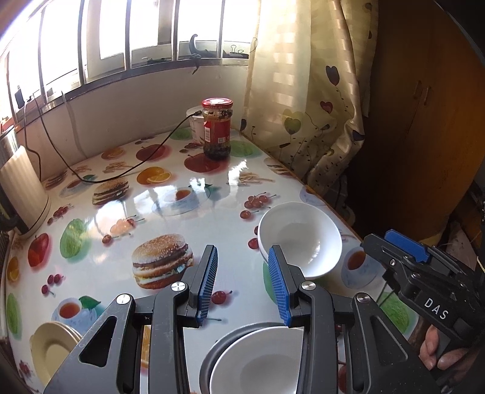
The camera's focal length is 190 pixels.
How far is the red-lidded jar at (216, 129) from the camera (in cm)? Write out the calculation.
Real span ≈ 5.7 cm
Opposite edges: (203, 129), (230, 129)
Span in the image = 230 - 203 = 27 px
Distance = focal length · real span / span in the image = 190 · 5.7 / 27 = 40.1 cm
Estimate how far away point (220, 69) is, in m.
0.470
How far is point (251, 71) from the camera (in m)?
0.440
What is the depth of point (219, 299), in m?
0.210
